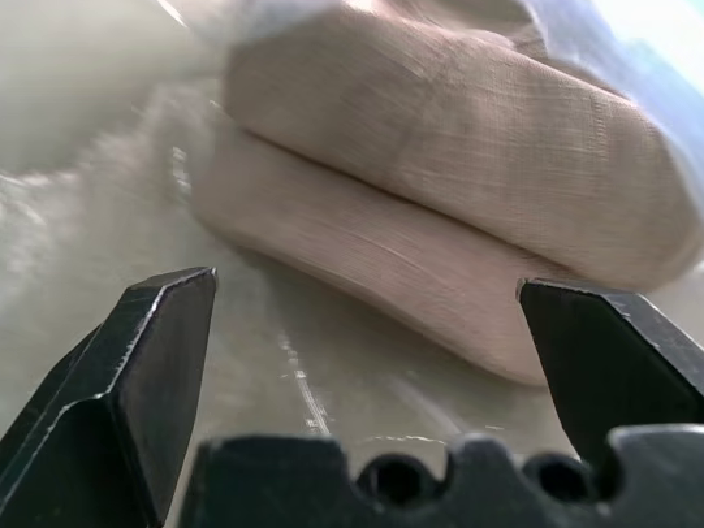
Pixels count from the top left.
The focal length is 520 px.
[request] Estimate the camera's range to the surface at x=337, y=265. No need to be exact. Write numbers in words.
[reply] one hundred thirty-four millimetres
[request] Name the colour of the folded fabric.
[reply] beige or tan
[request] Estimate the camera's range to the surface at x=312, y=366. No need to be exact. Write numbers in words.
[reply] one hundred twenty-seven millimetres
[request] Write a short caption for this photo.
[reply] A dark gripper reaches towards folded beige fabric surrounded by clear plastic.
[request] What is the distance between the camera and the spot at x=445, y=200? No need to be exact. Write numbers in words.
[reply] one hundred thirty-one millimetres
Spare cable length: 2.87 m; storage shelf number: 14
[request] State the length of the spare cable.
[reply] 2.87 m
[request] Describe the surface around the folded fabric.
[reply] shiny, translucent plastic
